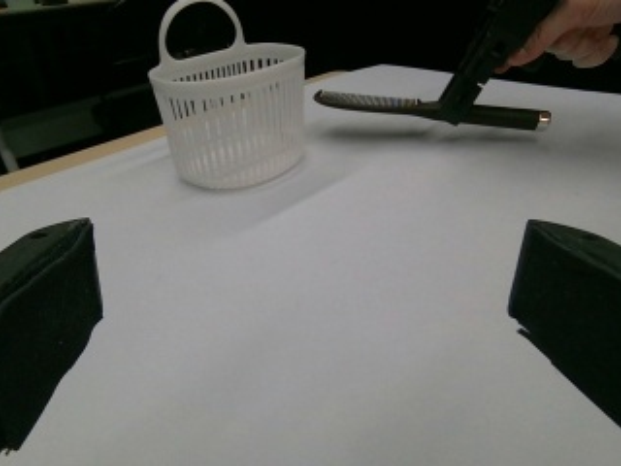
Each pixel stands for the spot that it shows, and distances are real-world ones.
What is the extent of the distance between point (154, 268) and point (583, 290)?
250mm

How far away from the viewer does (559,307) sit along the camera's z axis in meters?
0.083

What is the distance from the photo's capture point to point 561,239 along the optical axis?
8.3cm

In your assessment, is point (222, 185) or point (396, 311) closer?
point (396, 311)

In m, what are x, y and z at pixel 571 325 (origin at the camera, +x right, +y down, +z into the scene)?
(0.048, 0.017, 0.081)

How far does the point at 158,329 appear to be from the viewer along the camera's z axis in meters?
0.230

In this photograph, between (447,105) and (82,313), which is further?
(447,105)

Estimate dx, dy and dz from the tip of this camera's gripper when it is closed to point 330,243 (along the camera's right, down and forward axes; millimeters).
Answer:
(13, 5, 184)

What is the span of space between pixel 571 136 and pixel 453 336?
1.059 ft

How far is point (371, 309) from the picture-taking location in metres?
0.242

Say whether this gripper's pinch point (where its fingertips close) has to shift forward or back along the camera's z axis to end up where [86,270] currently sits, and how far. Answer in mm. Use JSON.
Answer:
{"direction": "back", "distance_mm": 31}

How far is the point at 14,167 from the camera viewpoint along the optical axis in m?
1.395

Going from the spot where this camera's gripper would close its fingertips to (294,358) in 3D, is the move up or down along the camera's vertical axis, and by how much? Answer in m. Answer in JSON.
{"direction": "down", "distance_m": 0.061}

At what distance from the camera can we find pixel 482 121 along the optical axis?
0.409m

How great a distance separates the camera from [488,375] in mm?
205

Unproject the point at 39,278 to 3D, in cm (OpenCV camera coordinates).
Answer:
(-4.5, 0.8, 6.6)

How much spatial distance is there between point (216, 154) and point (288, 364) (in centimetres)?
19.7

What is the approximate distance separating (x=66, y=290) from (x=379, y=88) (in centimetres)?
59.3

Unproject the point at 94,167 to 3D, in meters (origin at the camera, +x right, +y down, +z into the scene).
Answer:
(-0.221, -0.067, 0.413)

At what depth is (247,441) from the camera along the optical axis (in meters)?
0.176

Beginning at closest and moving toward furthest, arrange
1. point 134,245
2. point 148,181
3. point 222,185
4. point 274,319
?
point 274,319 < point 134,245 < point 222,185 < point 148,181

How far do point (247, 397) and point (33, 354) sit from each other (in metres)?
0.142

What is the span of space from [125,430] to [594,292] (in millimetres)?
184

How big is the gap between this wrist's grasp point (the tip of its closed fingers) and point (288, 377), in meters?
0.114

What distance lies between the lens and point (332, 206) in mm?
338

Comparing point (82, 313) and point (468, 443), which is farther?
point (468, 443)

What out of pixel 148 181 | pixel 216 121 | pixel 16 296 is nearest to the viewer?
pixel 16 296
